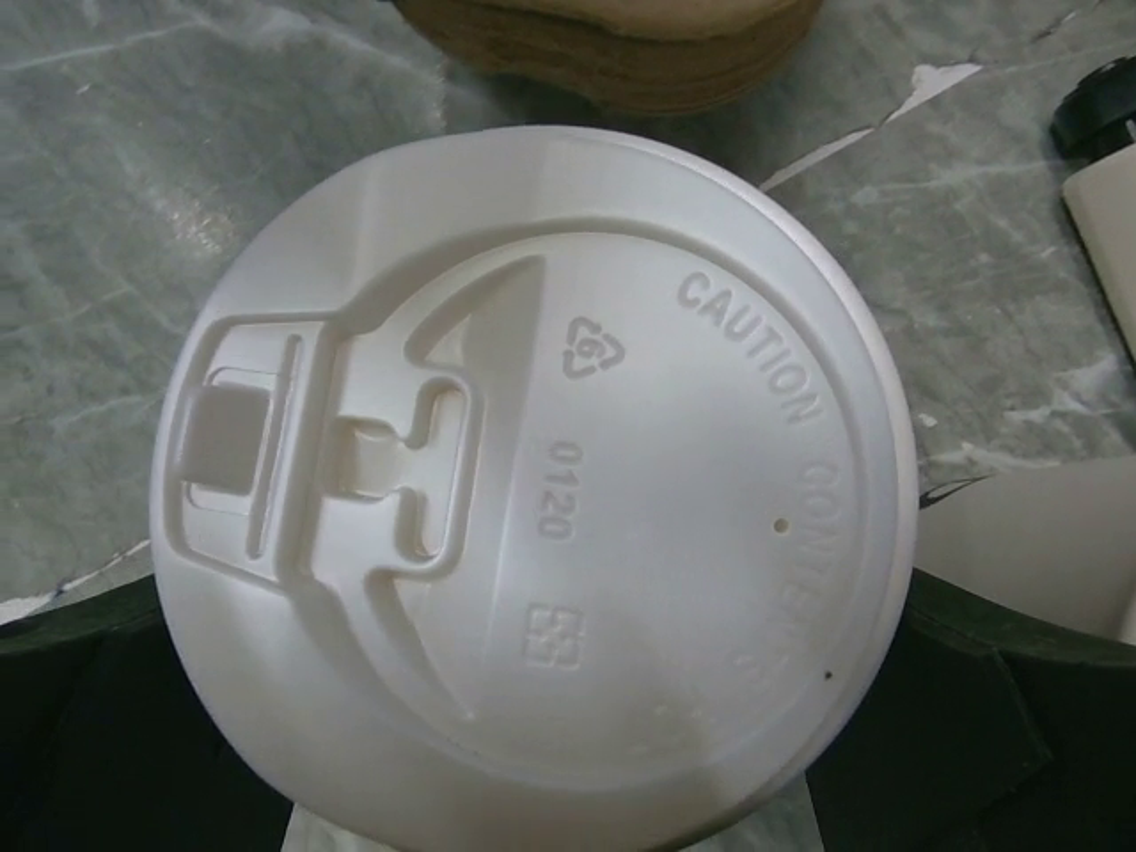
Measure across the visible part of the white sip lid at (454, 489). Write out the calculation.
True size ≈ 8.4 cm
Endpoints: (151, 489), (916, 489)
Apparent size = 916 − 151 = 765 px
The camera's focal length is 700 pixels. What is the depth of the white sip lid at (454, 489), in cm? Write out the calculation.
Distance = focal length × true size ÷ apparent size = 700 × 8.4 ÷ 765 = 7.7 cm
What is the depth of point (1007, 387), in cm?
19.2
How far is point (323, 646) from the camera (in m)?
0.071
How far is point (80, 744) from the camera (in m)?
0.067
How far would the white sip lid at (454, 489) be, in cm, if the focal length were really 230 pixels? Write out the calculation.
Distance = focal length × true size ÷ apparent size = 230 × 8.4 ÷ 765 = 2.5 cm
